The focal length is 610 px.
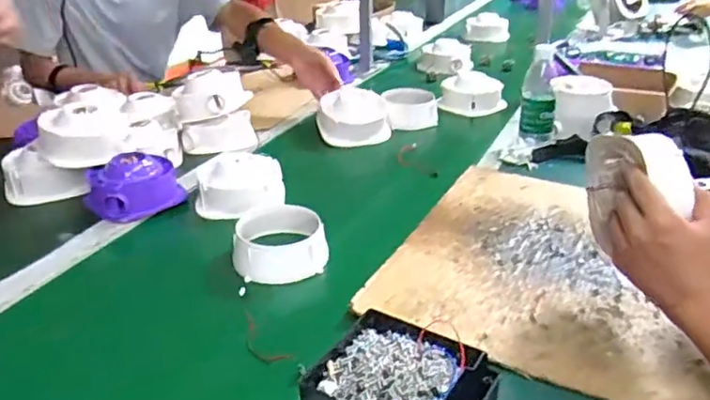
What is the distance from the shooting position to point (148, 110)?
3.849 ft

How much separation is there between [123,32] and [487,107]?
3.026 feet

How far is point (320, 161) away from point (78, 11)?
2.445 ft

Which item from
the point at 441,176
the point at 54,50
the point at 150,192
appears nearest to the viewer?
the point at 150,192

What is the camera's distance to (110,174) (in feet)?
3.025

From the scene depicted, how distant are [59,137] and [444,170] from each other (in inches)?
29.83

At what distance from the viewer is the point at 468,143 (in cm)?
138.9

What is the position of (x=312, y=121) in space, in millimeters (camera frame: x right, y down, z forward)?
(-86, -157, 1221)

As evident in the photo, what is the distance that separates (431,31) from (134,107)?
4.146ft

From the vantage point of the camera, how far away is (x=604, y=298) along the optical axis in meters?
0.731

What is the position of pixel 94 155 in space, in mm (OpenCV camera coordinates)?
(-409, -70, 955)

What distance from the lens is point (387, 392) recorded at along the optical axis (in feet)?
1.681

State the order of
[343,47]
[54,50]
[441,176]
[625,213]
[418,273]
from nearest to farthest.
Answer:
[625,213], [418,273], [441,176], [54,50], [343,47]

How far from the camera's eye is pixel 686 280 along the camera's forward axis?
1.897 feet

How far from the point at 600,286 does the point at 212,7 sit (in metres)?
1.169

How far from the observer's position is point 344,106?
1224mm

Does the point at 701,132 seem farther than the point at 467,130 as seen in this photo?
No

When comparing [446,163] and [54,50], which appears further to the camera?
[54,50]

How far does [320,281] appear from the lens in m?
0.851

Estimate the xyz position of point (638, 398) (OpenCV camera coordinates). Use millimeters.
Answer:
(272, 191, 584)

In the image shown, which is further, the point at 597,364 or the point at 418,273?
the point at 418,273

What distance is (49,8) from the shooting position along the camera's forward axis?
1427 millimetres

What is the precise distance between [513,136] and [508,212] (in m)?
0.309
